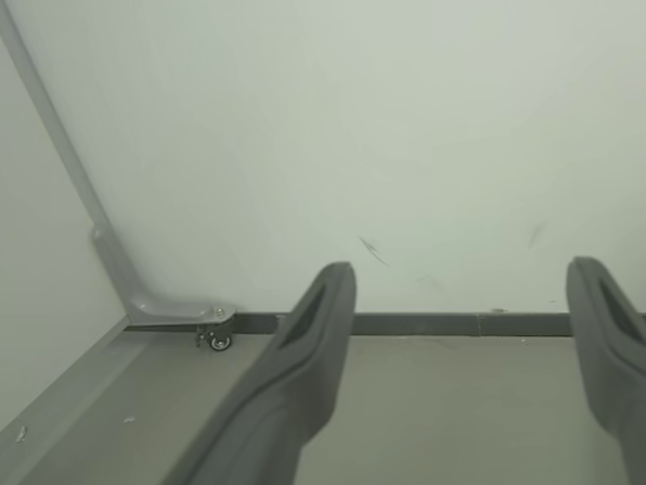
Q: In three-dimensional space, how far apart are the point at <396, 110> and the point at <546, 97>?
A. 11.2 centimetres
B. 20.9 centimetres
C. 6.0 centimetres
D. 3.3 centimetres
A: B. 20.9 centimetres
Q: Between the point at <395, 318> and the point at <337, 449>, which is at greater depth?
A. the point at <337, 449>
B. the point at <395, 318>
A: B. the point at <395, 318>
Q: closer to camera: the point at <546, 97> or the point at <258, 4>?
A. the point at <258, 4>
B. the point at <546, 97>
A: B. the point at <546, 97>
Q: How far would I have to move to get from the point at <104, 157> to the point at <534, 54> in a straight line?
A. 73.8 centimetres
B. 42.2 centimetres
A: A. 73.8 centimetres
